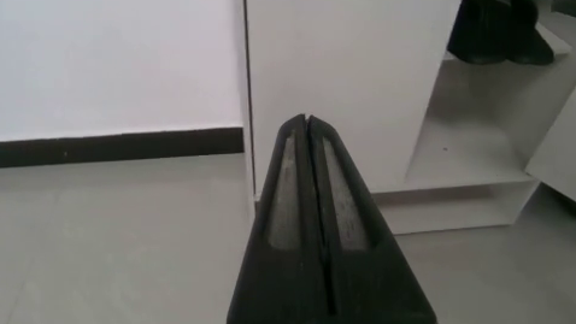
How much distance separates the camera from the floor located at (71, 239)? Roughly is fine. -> 26 inches
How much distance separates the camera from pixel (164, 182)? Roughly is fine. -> 29 inches
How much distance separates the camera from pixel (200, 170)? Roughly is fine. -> 30 inches
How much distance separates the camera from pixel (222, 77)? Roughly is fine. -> 27 inches
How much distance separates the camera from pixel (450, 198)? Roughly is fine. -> 30 inches
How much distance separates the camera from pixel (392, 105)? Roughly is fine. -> 19 inches
